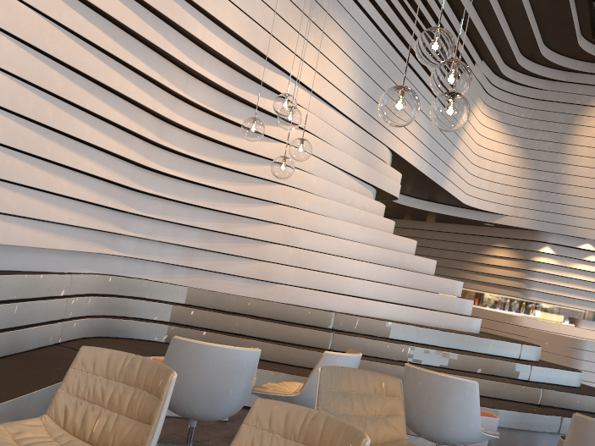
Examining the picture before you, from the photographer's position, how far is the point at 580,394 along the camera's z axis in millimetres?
7475

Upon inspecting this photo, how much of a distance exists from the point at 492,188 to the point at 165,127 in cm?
947

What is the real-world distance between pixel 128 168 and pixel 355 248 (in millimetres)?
2826

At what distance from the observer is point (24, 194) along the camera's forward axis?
430cm

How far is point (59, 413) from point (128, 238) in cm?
312

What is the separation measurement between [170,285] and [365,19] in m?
3.45

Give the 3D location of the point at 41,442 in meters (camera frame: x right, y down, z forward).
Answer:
(-1.05, 0.90, 2.96)

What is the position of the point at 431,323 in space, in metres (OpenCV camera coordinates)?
(1.38, 1.05, 7.79)

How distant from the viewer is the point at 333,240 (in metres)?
7.33

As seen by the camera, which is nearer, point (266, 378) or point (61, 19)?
point (61, 19)

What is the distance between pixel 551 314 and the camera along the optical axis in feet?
49.1

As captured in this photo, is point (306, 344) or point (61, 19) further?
point (306, 344)

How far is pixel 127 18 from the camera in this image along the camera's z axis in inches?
181

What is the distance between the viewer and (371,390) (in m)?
4.27

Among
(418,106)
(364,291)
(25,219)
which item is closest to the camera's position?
(418,106)

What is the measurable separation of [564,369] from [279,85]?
4227mm

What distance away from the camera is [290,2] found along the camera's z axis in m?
6.34

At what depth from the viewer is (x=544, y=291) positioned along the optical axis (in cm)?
1449

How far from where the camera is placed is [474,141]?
13.4 meters

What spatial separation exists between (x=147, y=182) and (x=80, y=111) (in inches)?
51.9

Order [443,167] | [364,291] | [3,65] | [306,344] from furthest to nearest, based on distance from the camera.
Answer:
1. [443,167]
2. [364,291]
3. [306,344]
4. [3,65]

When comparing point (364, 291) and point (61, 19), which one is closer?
point (61, 19)

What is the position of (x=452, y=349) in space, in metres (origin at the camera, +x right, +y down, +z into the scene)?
(1.55, 1.28, 7.56)
